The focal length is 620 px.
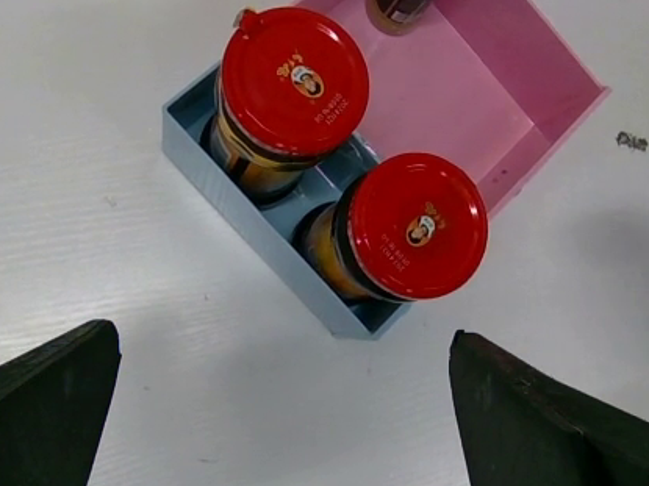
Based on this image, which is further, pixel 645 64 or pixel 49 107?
pixel 645 64

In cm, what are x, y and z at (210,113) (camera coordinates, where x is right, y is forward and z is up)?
(-6.6, 35.4, 7.4)

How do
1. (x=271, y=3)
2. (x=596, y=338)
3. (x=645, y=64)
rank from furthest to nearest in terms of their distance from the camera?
(x=645, y=64) > (x=596, y=338) > (x=271, y=3)

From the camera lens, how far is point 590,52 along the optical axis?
48.5cm

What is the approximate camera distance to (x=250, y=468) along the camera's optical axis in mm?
369

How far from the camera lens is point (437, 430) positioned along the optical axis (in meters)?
0.405

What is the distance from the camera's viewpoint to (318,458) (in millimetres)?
381

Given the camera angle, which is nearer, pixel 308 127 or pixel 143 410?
pixel 308 127

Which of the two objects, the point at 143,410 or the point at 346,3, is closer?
the point at 143,410

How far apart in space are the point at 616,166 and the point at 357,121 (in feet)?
0.958

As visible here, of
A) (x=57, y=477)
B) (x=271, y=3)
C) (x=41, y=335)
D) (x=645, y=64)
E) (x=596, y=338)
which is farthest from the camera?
(x=645, y=64)

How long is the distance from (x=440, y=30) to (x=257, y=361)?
0.874 feet

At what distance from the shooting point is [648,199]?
480 mm

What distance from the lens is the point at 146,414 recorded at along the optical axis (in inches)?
14.04

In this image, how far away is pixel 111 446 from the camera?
0.349m

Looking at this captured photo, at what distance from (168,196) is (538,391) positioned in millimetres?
313

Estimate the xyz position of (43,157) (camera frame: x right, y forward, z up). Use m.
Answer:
(-0.168, 0.362, 0.051)

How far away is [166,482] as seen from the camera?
0.354 meters

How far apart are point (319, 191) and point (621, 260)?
0.239 meters

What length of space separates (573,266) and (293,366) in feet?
0.725

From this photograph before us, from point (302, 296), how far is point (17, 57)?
22.5 centimetres

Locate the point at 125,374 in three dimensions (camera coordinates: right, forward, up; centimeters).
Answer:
(-11.8, 35.7, -7.8)

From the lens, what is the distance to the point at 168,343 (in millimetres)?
366
